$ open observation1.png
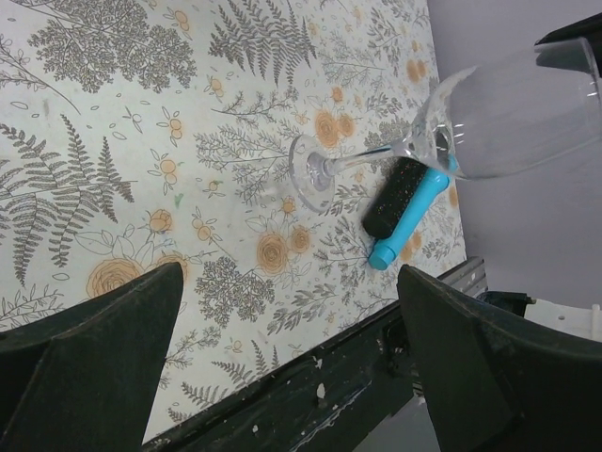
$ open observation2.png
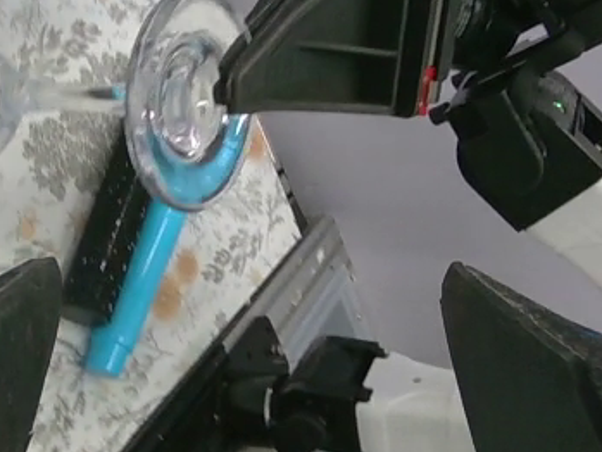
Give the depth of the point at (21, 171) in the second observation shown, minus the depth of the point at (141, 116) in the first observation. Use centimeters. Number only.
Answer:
17.0
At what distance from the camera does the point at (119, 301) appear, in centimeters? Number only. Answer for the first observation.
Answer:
10.0
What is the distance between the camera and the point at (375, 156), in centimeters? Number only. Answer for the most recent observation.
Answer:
75.0
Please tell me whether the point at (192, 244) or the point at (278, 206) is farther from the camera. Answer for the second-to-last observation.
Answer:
point at (278, 206)
